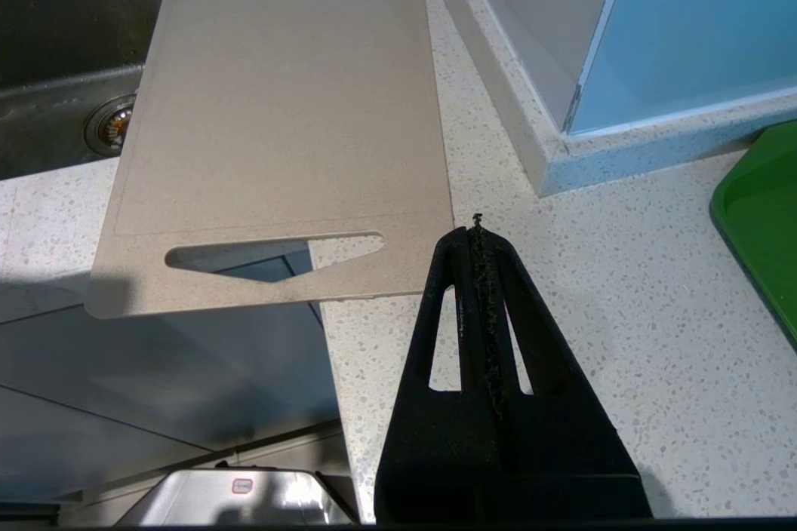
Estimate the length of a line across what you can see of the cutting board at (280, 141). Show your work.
Actual size ~ 24.5 cm
Edge pixels: (122, 154), (440, 129)
Apparent size = sqrt((440 - 122)**2 + (154 - 129)**2) = 319 px
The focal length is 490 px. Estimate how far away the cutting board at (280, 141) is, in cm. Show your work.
Depth = focal length * actual size / apparent size = 490 * 24.5 / 319 = 37.6 cm
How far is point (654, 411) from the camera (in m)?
0.287
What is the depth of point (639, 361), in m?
0.299
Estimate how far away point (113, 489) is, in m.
0.966
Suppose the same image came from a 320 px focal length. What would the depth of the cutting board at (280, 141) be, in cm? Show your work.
Depth = focal length * actual size / apparent size = 320 * 24.5 / 319 = 24.6 cm
